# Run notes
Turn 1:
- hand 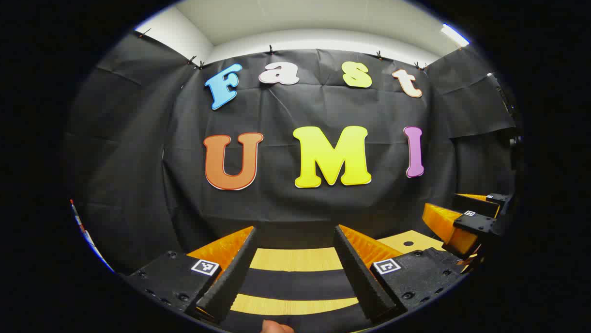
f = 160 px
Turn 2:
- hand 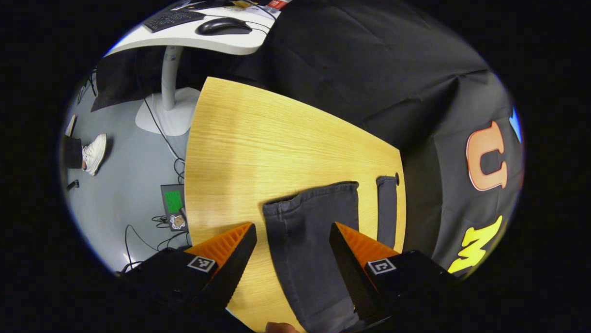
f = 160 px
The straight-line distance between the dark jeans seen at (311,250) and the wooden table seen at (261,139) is 0.164 m.
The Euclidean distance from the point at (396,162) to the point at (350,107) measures 0.377 m.
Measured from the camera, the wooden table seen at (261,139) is 0.165 m away.
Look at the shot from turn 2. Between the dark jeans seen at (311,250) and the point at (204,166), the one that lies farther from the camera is the dark jeans seen at (311,250).
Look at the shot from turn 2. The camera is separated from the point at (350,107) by 0.685 m.
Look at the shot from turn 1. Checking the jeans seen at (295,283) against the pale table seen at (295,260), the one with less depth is the jeans.
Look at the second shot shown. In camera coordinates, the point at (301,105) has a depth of 0.218 m.
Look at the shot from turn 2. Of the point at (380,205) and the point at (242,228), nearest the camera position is the point at (242,228).
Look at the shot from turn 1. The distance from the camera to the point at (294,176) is 0.566 m.
